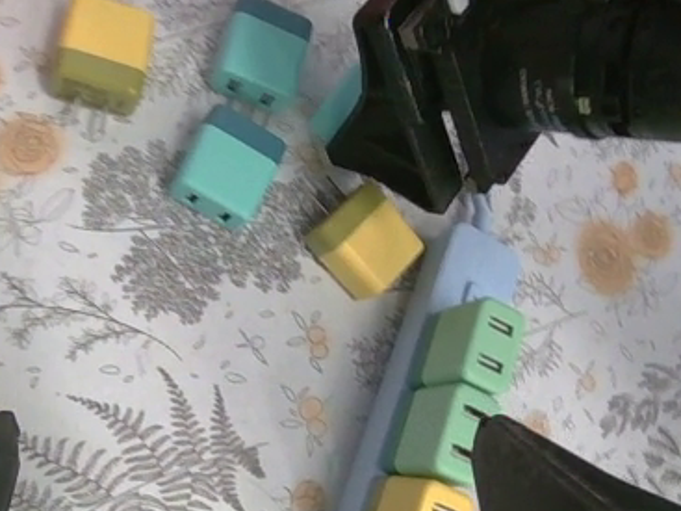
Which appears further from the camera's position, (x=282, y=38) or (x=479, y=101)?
(x=282, y=38)

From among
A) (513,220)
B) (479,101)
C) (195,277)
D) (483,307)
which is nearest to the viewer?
(479,101)

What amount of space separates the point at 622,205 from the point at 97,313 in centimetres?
32.6

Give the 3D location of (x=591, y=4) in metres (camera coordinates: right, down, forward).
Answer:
(0.085, -0.086, 0.293)

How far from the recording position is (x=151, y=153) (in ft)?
1.265

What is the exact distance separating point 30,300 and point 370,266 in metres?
0.160

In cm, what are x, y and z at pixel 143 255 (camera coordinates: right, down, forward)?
(-9.4, 0.0, 37.1)

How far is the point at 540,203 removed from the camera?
0.482 m

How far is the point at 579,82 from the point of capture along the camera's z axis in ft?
0.969

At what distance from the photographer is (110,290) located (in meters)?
0.360

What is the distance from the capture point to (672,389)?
0.492m

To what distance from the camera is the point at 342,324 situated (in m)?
0.408

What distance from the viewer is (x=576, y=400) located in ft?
1.507

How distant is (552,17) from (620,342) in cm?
24.4

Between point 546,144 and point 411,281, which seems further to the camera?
point 546,144

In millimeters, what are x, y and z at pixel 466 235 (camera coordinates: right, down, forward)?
(63, -10, 418)

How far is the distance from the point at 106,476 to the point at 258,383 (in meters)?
0.084

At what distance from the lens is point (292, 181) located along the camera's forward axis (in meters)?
0.415

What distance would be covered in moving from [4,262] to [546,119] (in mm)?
234

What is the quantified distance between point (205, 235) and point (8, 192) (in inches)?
3.68

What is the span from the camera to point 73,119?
37.2cm

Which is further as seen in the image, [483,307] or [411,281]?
[411,281]

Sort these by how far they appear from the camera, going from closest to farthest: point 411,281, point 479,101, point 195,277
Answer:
point 479,101, point 195,277, point 411,281
